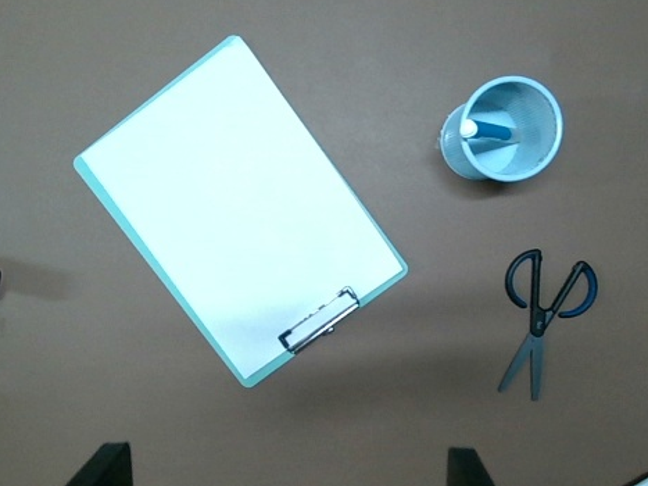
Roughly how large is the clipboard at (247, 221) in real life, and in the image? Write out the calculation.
True size ≈ 30.9 cm
Edge pixels: (152, 96), (330, 331)
Size in the image = √((330 - 152)² + (331 - 96)²) = 295 px
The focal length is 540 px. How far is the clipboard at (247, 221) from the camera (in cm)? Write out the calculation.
Distance = focal length × true size / size in the image = 540 × 30.9 / 295 = 56.6 cm
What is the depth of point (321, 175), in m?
0.56
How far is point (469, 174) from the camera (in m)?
0.53
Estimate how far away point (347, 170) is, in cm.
56.5
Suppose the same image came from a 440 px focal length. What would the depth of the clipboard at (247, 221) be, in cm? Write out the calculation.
Distance = focal length × true size / size in the image = 440 × 30.9 / 295 = 46.1 cm
